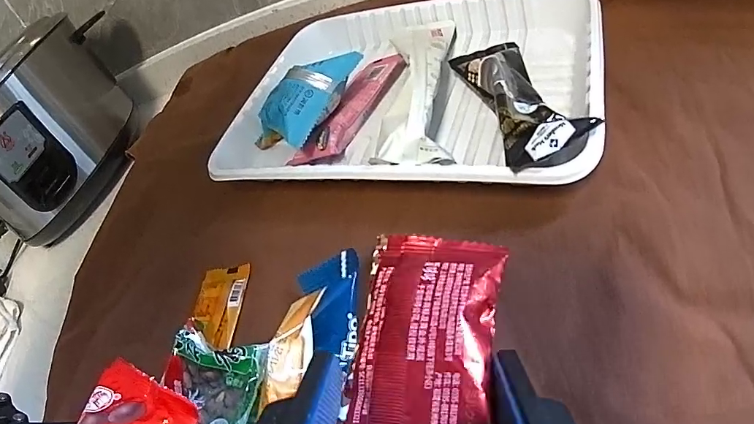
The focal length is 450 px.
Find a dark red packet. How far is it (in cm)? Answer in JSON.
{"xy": [421, 403], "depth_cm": 11.0}
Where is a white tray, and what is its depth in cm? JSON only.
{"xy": [555, 27], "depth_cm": 30.9}
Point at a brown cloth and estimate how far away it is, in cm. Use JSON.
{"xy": [725, 294], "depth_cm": 16.9}
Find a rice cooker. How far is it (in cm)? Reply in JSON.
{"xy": [39, 132], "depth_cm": 33.6}
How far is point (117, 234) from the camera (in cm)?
34.9
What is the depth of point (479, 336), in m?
0.12
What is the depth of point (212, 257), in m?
0.30
